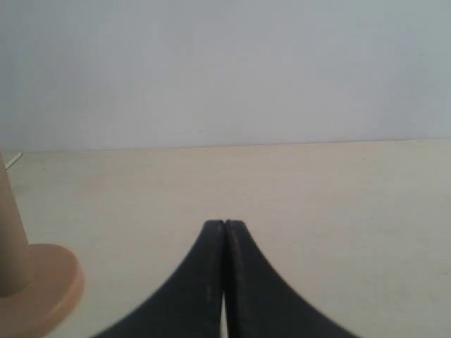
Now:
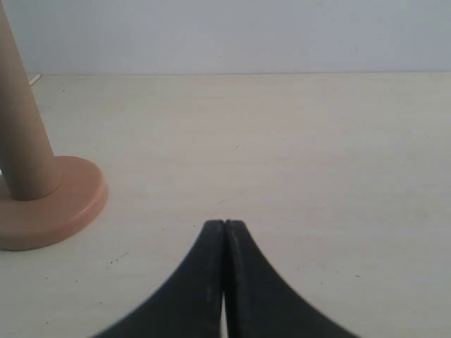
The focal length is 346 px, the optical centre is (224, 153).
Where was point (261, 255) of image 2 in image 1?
on the gripper
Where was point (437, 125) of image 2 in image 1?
[405, 193]
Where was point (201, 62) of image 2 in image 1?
[180, 136]
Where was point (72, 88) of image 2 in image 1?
[51, 166]
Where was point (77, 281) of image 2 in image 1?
out of view
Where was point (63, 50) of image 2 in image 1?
[44, 130]
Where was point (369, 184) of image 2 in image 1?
[346, 259]
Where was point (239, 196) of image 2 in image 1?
hidden
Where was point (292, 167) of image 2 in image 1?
[270, 244]
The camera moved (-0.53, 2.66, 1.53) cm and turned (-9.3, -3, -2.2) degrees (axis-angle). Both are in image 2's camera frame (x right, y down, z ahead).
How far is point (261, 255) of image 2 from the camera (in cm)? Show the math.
Same point in image 1: it moves with the camera, so can't triangulate
Estimated depth: about 9.3 cm
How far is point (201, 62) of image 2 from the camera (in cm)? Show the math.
Same point in image 1: (180, 136)
Lens distortion: small
Corrected for the turn = (180, 136) rotated by (9.3, 3, 2.2) degrees = (199, 78)
Disparity in y = 78 - 62 = 16 px
Pixels from centre = 78 - 153 = -75 px
Depth = (focal length * move down - pixels from centre * move ahead) / disparity = (346 * 2.66 - (-75) * 1.53) / 16 = (920.36 - (-114.75)) / 16 = 1035.11 / 16 = 64.7 cm
